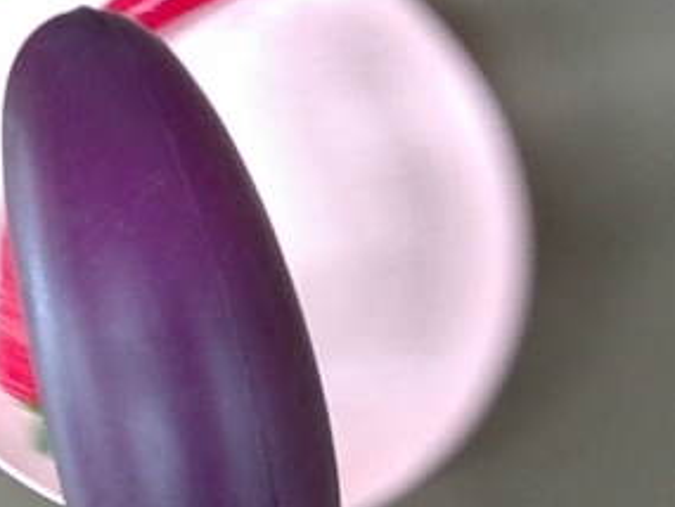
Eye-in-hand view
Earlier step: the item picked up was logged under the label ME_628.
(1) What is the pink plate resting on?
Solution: A plain greyish surface
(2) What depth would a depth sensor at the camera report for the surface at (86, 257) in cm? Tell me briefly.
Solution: Estimated at 11.6 centimeters.
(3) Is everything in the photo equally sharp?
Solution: No, the eggplant is fairly clear while the plate's edge and the background are blurry.
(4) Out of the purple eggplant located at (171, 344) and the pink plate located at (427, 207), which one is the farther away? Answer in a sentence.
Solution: The pink plate is further away.
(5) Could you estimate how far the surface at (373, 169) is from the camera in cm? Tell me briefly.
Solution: About 26.5 centimeters.
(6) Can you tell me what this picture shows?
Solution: A close-up of a glossy purple eggplant over a pale pink plate, with something bright red partly hidden behind it, on a greyish surface.
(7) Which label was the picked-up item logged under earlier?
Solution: ME_628
